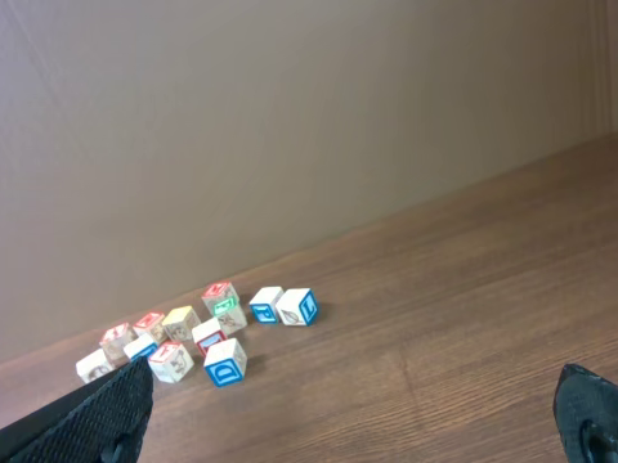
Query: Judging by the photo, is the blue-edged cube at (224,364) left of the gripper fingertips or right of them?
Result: left
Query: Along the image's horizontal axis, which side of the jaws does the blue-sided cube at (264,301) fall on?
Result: left
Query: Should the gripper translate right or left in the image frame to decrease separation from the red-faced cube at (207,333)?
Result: left
